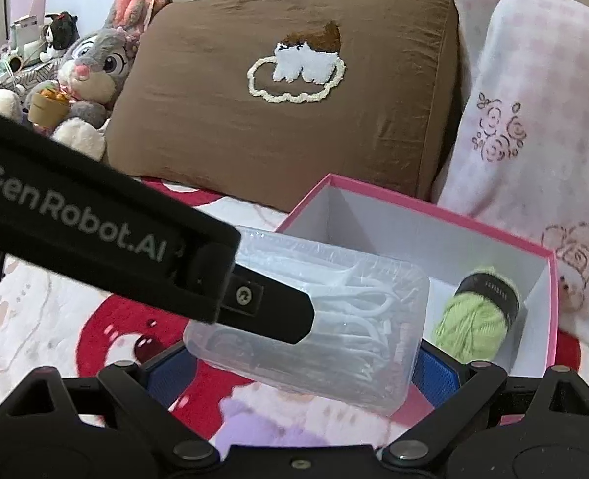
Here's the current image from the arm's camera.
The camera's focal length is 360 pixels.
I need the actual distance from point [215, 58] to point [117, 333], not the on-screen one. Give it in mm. 437mm
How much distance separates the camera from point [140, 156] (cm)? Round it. 62cm
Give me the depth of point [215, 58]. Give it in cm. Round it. 53cm
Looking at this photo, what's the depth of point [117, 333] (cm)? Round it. 40cm
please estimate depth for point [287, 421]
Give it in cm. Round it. 33cm
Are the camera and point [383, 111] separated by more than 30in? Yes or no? no
